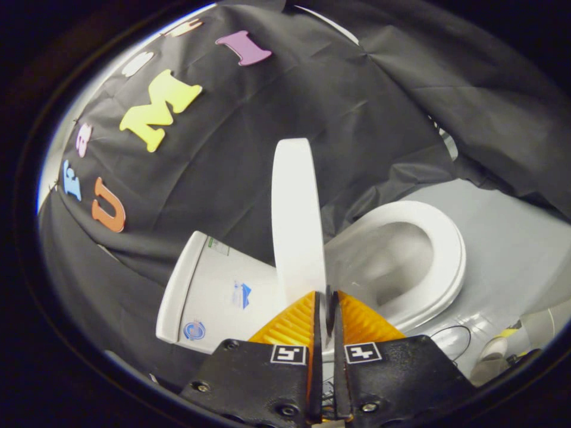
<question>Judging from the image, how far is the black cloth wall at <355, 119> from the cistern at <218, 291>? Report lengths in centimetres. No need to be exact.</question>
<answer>103</answer>
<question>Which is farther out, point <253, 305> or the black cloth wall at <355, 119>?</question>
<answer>black cloth wall at <355, 119></answer>
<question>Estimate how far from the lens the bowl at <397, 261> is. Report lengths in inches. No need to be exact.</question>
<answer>18</answer>
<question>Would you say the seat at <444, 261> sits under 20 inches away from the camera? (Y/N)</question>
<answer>Y</answer>
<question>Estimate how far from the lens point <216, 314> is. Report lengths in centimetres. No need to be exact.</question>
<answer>34</answer>
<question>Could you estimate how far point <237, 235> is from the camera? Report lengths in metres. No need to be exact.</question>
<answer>1.10</answer>
